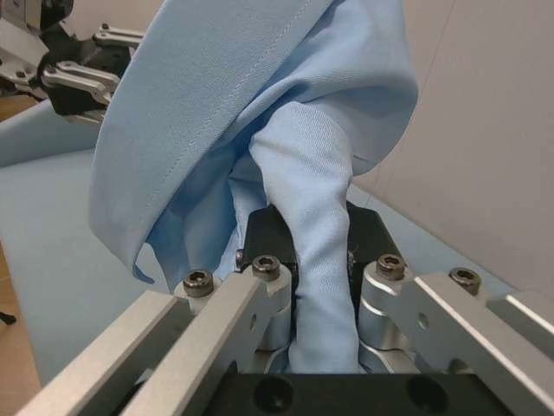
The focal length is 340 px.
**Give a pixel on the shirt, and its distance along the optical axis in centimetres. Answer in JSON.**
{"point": [260, 104], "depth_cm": 16.1}

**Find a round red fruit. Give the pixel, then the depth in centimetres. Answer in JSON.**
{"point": null, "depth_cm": null}

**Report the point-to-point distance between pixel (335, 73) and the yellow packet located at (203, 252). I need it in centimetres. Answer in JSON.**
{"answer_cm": null}

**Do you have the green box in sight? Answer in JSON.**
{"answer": false}

